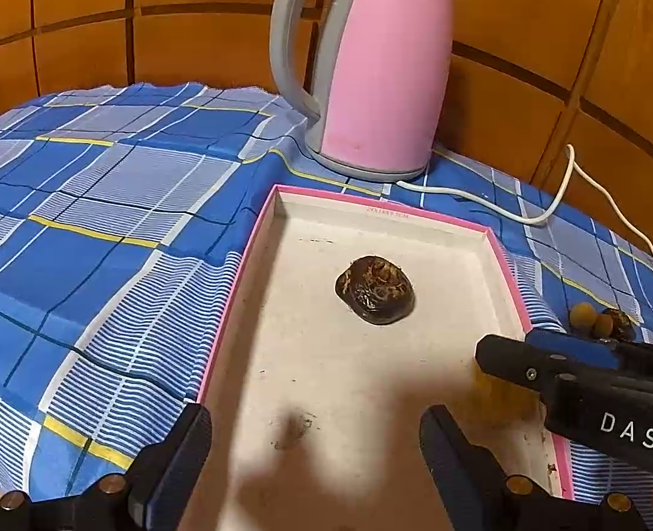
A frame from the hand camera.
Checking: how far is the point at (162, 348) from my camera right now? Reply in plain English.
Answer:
19.7 cm from the camera.
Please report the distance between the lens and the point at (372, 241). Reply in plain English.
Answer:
Somewhere near 30.5 cm.
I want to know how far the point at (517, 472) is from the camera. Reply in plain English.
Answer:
Roughly 16.9 cm from the viewpoint.
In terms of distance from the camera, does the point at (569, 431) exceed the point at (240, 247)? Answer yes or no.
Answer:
No
